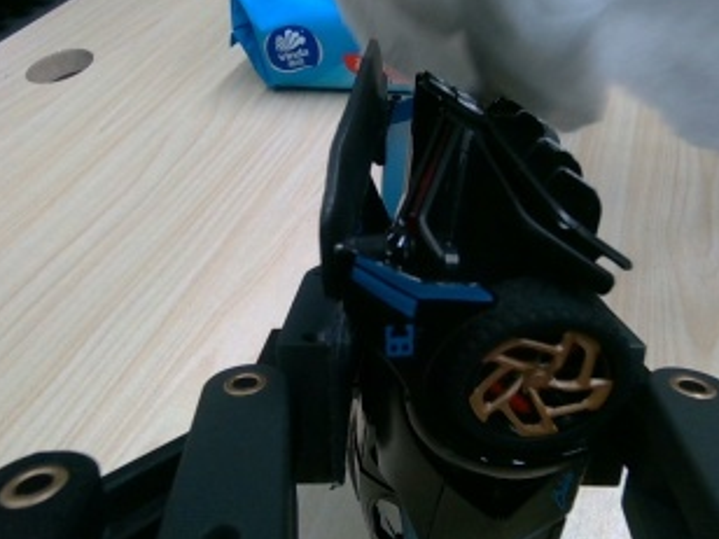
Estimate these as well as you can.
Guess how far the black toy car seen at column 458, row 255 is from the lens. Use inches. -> 3.0 in
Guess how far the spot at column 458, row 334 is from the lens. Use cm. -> 7.0 cm
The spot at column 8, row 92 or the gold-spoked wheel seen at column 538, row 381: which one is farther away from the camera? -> the spot at column 8, row 92
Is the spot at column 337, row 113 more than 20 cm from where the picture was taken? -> yes
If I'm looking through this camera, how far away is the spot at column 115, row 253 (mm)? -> 263 mm
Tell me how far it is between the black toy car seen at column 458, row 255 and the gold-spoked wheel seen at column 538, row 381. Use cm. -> 2.1 cm
